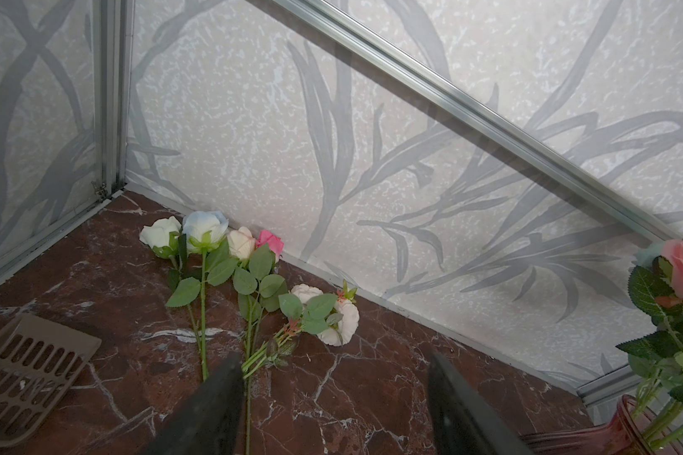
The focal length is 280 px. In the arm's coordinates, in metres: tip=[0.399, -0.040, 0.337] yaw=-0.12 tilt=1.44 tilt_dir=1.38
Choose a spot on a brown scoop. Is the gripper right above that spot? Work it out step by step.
Brown scoop: pixel (13, 373)
Going straight down, the gripper lands: below the image
Gap right in the image ≈ -0.199 m
Gap up in the image ≈ 0.102 m
Image right, in the arm's axes = (cos(yaw), sin(yaw)) = (cos(-0.12), sin(-0.12)) = (0.993, -0.120)
Image up, in the arm's axes = (-sin(yaw), cos(yaw)) = (0.120, 0.993)
Move = gap right × image right + gap up × image up = -0.199 × (0.993, -0.120) + 0.102 × (0.120, 0.993) = (-0.185, 0.125) m
New position = tip + move = (0.399, -0.040) + (-0.185, 0.125) = (0.214, 0.085) m
Distance to move = √((-0.185)² + 0.125²) = 0.223 m
Lined up (within 0.02 m)? 0.223 ≥ 0.02, so no
